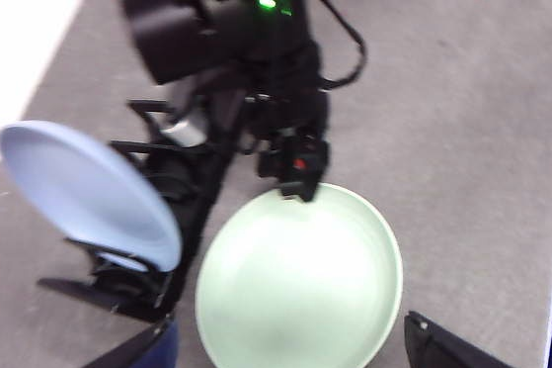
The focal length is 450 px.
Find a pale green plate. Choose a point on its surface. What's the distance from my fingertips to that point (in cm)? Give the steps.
Where the fingertips would meet: at (291, 328), depth ≈ 13.3 cm
Pale green plate: at (300, 282), depth ≈ 42.6 cm
Ahead = object depth − fingertip depth = 42.6 − 13.3 = 29.3 cm
Right of the fingertips ≈ 0.8 cm
Down from the fingertips ≈ 1.5 cm
Straight-line distance = √(ahead² + right² + down²) = √(29.3² + 0.8² + 1.5²) = 29.3 cm
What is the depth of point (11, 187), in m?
0.674
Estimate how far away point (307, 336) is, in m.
0.408
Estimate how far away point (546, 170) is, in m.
0.373
